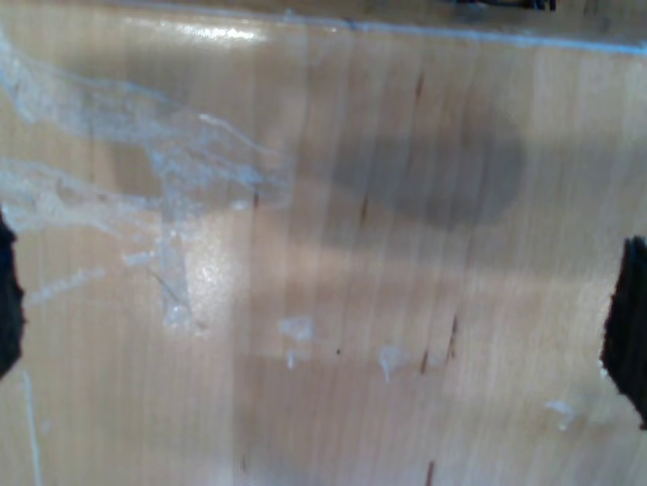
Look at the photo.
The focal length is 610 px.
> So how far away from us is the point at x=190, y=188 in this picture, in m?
0.13 m
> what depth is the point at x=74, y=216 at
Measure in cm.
13 cm
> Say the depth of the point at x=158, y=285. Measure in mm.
139 mm
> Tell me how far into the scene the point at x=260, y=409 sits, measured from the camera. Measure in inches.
6 in
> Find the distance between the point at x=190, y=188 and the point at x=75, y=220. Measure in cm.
3 cm
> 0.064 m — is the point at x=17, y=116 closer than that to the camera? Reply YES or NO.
NO
